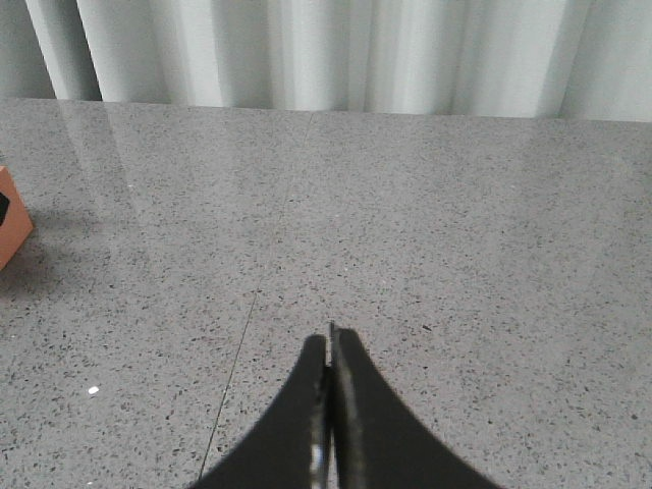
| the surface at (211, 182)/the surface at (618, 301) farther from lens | The surface at (211, 182). |
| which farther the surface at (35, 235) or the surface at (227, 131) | The surface at (227, 131). |
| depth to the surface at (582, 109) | 64.9 centimeters. |
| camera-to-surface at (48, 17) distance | 61.0 centimeters. |
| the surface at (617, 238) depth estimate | 42.5 centimeters. |
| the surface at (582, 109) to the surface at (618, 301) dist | 37.1 centimeters. |
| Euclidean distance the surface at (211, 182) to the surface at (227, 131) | 11.5 centimeters. |
